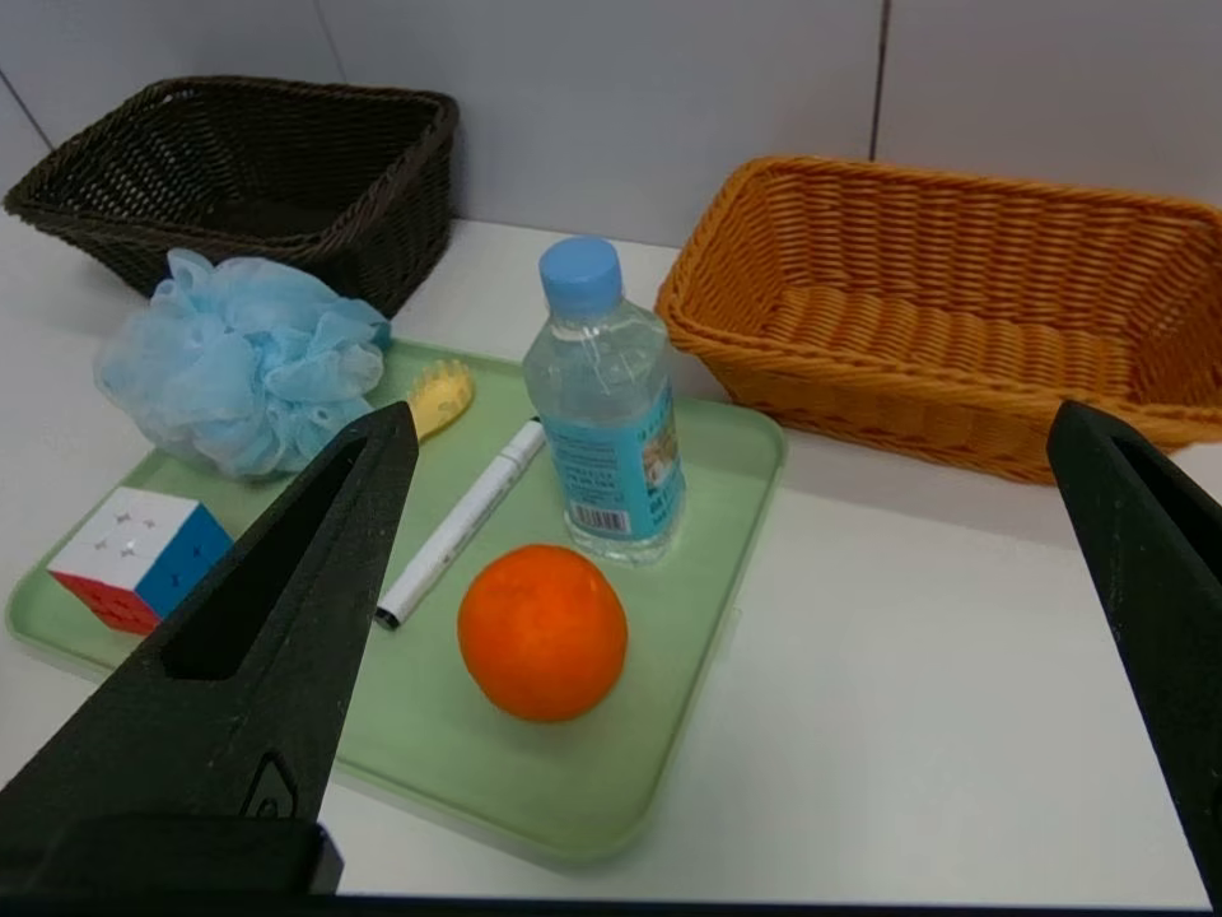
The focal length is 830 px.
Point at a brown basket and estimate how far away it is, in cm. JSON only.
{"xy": [280, 170], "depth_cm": 70.4}
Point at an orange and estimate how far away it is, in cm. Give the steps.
Position in the image: (541, 609)
Edges: (495, 562), (592, 707)
Size in pixels = sqrt((592 - 495)^2 + (707 - 562)^2) = 174 px
Real size: about 7.5 cm
Depth = focal length * real size / size in pixels = 830 * 7.5 / 174 = 35.8 cm
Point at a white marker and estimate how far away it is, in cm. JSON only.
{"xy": [474, 507], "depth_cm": 46.3}
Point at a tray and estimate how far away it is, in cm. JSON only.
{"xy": [546, 785], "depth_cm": 36.3}
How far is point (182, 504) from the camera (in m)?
0.403
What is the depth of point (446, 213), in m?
0.652
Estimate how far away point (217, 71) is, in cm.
69.2
